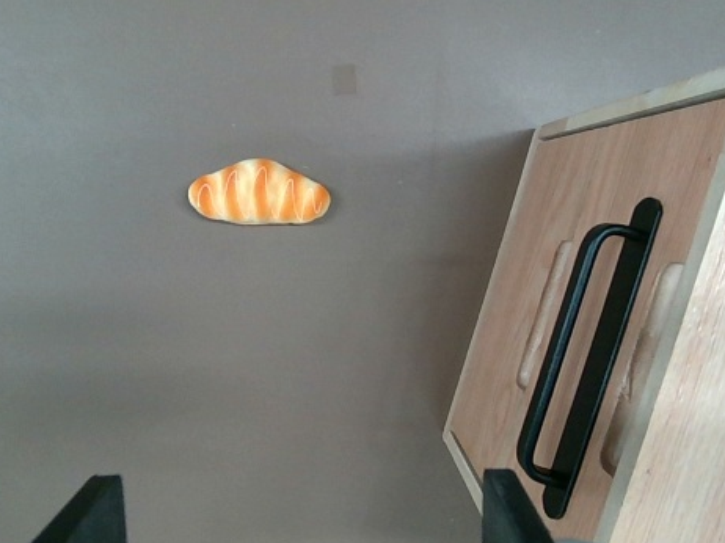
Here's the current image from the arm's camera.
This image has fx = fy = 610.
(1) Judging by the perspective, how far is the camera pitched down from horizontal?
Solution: Approx. 82 deg
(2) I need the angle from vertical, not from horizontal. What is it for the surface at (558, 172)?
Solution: Approx. 0 deg
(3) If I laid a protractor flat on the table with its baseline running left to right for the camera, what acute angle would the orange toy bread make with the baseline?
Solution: Approx. 0 deg
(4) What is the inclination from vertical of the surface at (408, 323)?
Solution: Approx. 90 deg
